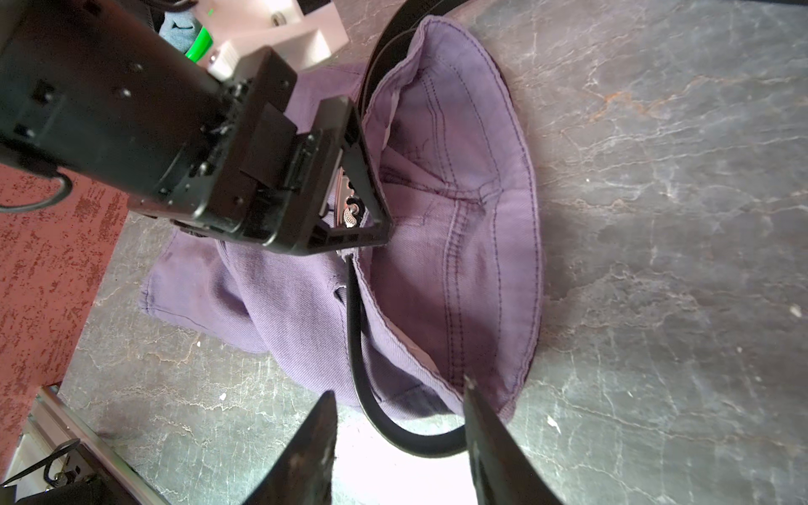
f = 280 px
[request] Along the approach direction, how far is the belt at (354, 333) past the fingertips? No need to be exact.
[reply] Estimated 7cm.
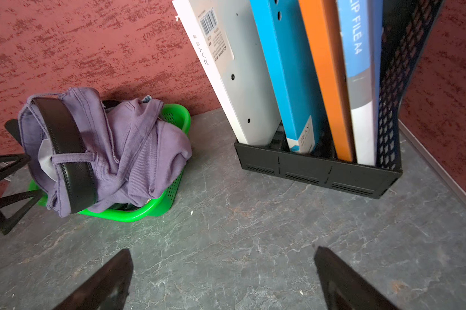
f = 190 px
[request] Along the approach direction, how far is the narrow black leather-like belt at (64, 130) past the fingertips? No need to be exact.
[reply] Estimated 20cm.
